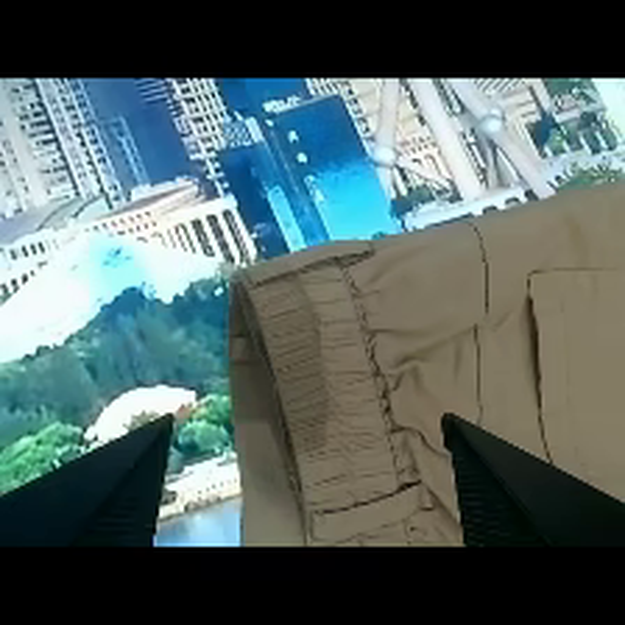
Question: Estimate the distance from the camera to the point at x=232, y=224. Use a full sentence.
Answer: The camera is separated from the point at x=232, y=224 by 27.2 cm.

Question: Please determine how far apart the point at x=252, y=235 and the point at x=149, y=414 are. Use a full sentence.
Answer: As the crow flies, the point at x=252, y=235 to the point at x=149, y=414 is 8.2 cm.

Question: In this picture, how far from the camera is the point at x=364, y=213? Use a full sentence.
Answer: The image puts the point at x=364, y=213 at a depth of 28.1 cm.

